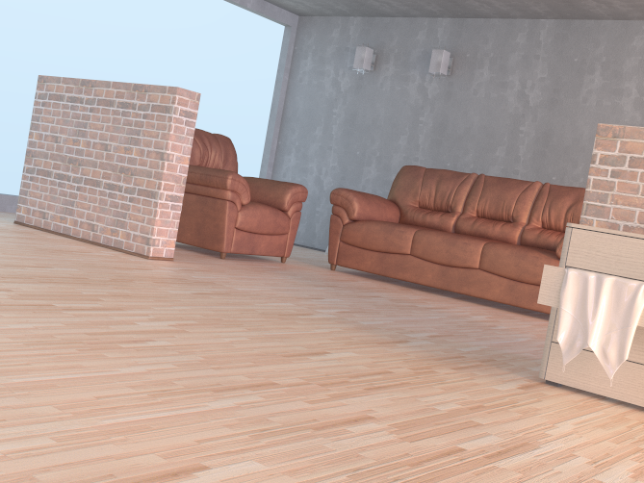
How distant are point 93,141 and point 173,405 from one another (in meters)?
3.84

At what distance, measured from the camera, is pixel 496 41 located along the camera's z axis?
7907 millimetres

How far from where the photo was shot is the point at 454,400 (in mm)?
2641

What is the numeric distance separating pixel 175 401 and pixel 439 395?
946mm

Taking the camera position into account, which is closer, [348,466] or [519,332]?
[348,466]

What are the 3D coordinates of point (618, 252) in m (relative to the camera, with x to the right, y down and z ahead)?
(1.06, 0.04, 3.08)

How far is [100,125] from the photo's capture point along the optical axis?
5.51m

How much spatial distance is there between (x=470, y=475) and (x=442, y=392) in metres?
0.86

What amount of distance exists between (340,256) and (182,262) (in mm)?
1658

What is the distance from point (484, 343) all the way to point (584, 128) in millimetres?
3933

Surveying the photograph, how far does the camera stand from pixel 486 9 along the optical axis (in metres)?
7.63

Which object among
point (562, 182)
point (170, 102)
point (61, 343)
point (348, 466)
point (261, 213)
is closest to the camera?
point (348, 466)

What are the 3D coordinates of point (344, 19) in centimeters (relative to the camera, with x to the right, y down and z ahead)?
(23, -233, 894)

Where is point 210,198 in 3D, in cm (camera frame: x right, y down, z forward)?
(-79, -30, 604)

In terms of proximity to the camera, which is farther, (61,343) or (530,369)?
(530,369)

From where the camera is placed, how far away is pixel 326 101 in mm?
9004

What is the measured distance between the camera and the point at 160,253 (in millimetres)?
5230

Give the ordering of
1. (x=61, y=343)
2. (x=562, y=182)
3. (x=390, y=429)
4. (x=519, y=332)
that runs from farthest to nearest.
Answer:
(x=562, y=182) > (x=519, y=332) > (x=61, y=343) > (x=390, y=429)

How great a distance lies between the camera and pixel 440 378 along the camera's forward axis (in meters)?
2.96

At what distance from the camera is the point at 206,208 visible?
19.9 ft

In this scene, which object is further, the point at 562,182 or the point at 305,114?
the point at 305,114

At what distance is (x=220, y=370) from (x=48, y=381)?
57 cm

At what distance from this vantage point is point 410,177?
284 inches
